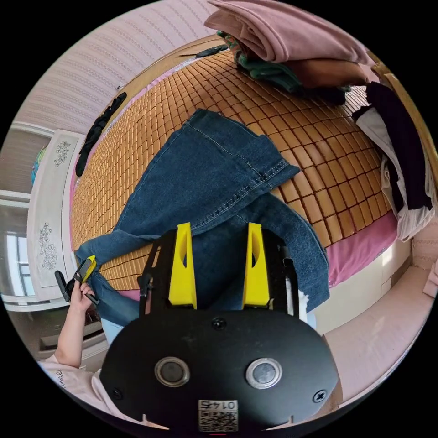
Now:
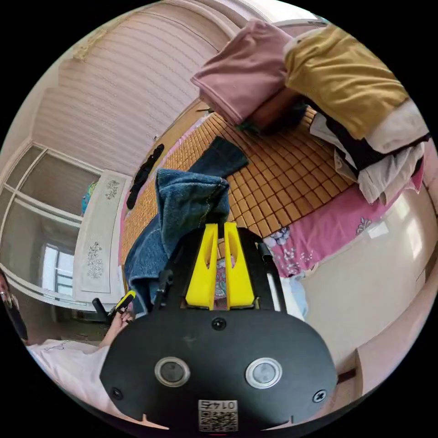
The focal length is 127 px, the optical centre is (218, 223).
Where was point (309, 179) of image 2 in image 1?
[356, 186]
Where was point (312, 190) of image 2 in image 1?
[357, 204]
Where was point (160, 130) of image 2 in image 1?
[126, 78]
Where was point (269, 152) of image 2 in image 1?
[302, 122]
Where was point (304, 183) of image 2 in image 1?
[350, 189]
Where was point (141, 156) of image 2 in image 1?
[98, 110]
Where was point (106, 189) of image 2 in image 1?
[55, 154]
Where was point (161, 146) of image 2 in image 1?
[123, 94]
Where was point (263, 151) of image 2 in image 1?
[293, 116]
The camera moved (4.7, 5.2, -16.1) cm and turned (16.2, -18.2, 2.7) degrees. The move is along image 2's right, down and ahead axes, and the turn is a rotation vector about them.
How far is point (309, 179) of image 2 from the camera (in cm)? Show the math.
In image 1: (356, 186)
Lens distortion: too large to triangulate
Depth by eye ≈ 22.3 cm
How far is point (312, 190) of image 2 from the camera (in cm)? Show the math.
In image 1: (357, 204)
Lens distortion: too large to triangulate
Depth by eye ≈ 21.6 cm
